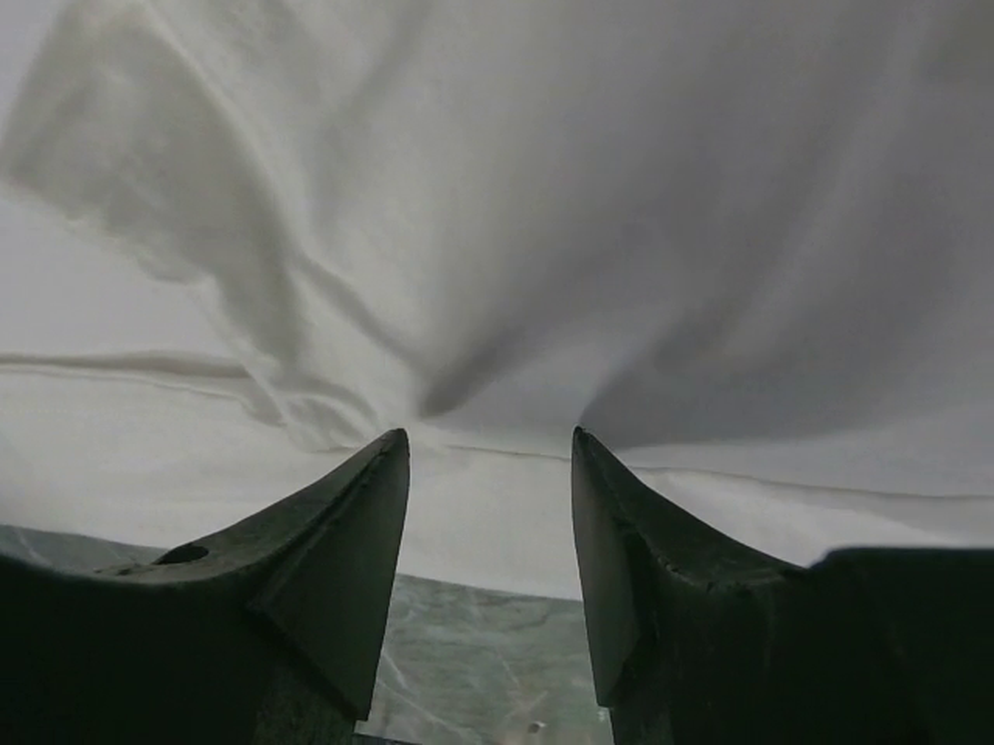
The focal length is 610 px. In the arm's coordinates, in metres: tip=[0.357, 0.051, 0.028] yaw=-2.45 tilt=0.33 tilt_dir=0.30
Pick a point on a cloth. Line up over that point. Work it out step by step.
Cloth: pixel (688, 228)
Spot straight below the gripper: (504, 409)
Error right in the picture ~ 0.037 m
Error up in the picture ~ 0.057 m
Picture right, in the arm's axes = (cos(yaw), sin(yaw)) = (cos(-2.45), sin(-2.45)) = (-0.770, -0.638)
Picture up, in the arm's axes = (-sin(yaw), cos(yaw)) = (0.638, -0.770)
Move = error right * picture right + error up * picture up = 0.037 * (-0.770, -0.638) + 0.057 * (0.638, -0.770) = (0.008, -0.067) m
Goal = tip + move = (0.357, 0.051) + (0.008, -0.067) = (0.365, -0.016) m
Distance to move = sqrt(0.008**2 + (-0.067)**2) = 0.067 m
Lined up to begin with (within 0.02 m)? 0.067 >= 0.02, so no
